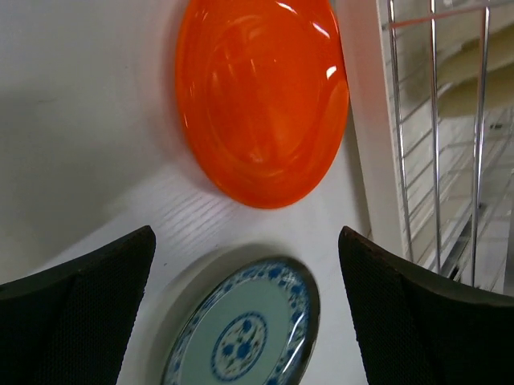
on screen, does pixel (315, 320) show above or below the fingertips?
Below.
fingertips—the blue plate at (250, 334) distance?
0.124 m.
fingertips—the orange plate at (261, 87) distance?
0.099 m.
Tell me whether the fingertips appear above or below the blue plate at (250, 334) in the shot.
Above.
